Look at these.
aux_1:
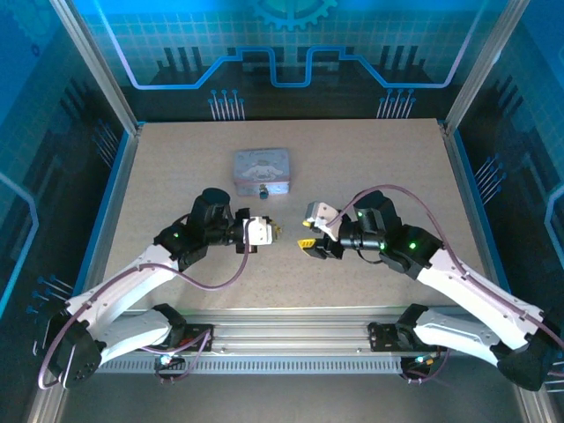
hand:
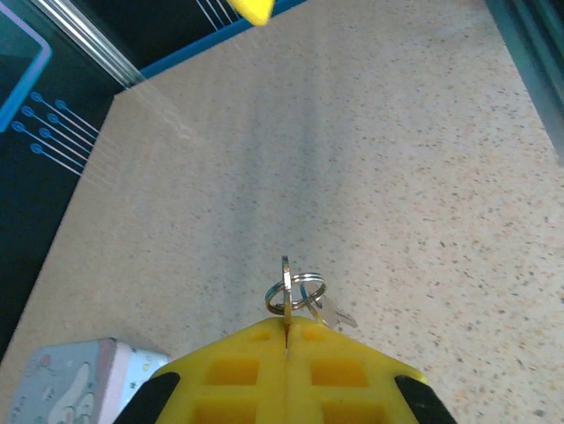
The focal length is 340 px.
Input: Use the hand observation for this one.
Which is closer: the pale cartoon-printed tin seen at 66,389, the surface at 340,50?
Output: The pale cartoon-printed tin seen at 66,389.
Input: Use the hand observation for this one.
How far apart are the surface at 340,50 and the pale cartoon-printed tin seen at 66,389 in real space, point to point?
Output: 49.6 centimetres.
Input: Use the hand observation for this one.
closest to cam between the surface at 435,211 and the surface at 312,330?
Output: The surface at 312,330.
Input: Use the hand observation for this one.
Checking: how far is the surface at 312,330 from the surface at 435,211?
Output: 25.3 centimetres.
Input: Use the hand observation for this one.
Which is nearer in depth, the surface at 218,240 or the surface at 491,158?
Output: The surface at 491,158.
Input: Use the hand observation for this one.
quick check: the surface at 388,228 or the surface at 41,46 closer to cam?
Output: The surface at 388,228.
